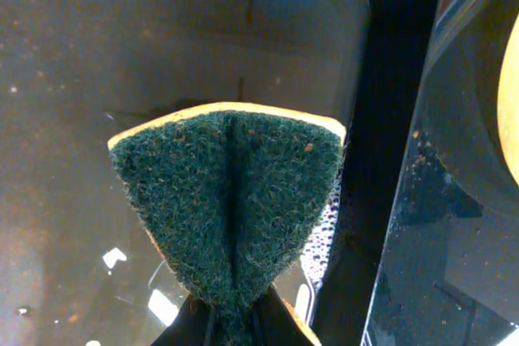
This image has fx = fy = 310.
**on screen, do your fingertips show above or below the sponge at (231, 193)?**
Below.

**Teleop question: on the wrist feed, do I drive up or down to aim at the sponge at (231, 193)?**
Up.

